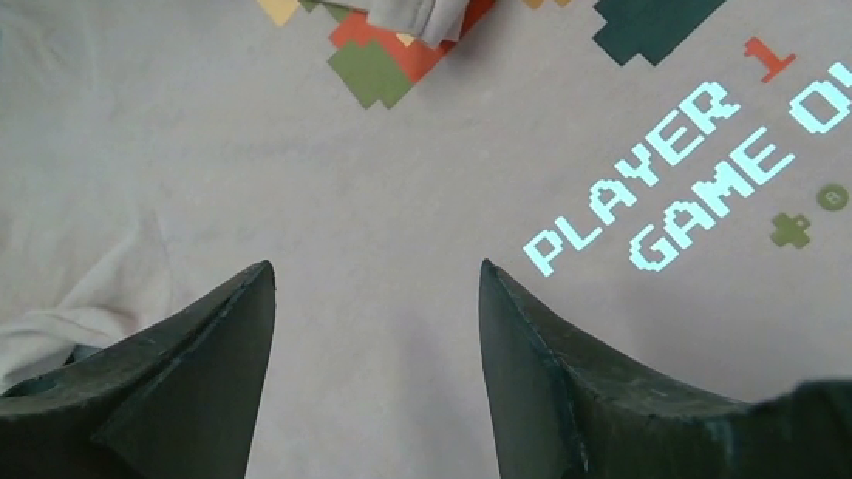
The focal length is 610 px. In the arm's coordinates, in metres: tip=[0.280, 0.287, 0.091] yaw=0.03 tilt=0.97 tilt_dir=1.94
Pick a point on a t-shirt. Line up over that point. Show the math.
T-shirt: pixel (642, 129)
Where the gripper would land: (475, 257)
Offset right in the picture ≈ 0.056 m
Offset up in the picture ≈ 0.042 m
Picture right, in the arm's axes = (cos(yaw), sin(yaw)) = (cos(0.03), sin(0.03)) = (1.000, 0.030)
Picture up, in the arm's axes = (-sin(yaw), cos(yaw)) = (-0.030, 1.000)
Move = offset right * picture right + offset up * picture up = 0.056 * (1.000, 0.030) + 0.042 * (-0.030, 1.000) = (0.055, 0.044) m
New position = tip + move = (0.280, 0.287) + (0.055, 0.044) = (0.335, 0.331) m
Length of the move = sqrt(0.055^2 + 0.044^2) = 0.070 m
Already lined up (within 0.02 m)? 0.070 >= 0.02, so no
